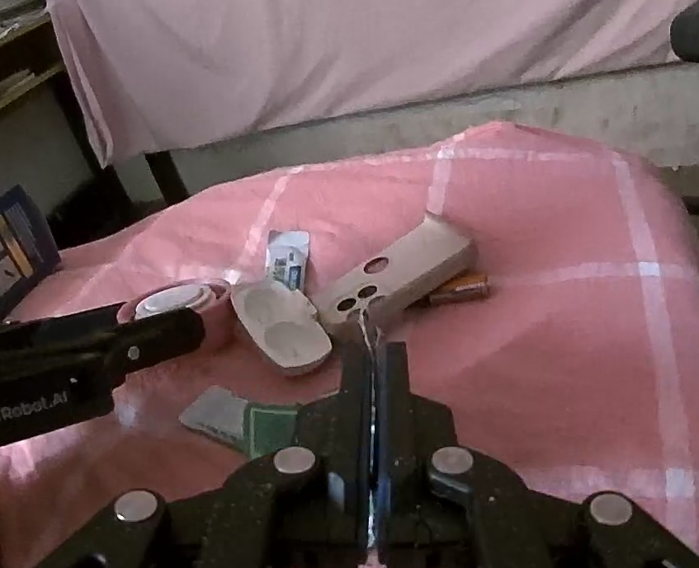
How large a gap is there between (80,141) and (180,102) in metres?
0.510

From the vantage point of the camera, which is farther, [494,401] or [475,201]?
[475,201]

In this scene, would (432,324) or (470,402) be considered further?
(432,324)

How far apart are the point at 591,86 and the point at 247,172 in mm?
922

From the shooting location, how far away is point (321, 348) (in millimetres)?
201

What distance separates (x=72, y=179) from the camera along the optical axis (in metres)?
1.415

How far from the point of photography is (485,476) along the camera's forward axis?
72 mm

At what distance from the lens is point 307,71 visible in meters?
1.044

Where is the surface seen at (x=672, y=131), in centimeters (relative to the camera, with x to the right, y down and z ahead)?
(70.8, -32.0, 90.9)

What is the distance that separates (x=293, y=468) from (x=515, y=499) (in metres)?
0.034

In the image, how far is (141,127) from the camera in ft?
3.997

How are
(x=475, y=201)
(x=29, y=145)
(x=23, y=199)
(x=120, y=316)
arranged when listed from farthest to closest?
(x=29, y=145) → (x=23, y=199) → (x=475, y=201) → (x=120, y=316)

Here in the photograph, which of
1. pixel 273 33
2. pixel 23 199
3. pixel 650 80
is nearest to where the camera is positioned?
pixel 23 199

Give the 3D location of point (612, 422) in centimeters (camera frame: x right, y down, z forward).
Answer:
(8.0, 4.4, 13.6)

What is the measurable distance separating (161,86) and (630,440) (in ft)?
4.173

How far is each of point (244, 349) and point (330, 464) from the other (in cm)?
14.5

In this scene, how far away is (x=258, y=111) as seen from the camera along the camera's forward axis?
3.756ft

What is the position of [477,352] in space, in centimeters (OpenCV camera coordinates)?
(4.6, 2.5, 17.9)

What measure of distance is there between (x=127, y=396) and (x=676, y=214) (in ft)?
0.911

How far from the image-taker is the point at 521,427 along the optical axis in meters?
0.148

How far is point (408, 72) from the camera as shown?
0.984m

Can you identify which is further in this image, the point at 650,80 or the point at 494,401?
the point at 650,80

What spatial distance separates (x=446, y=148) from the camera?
11.58 inches
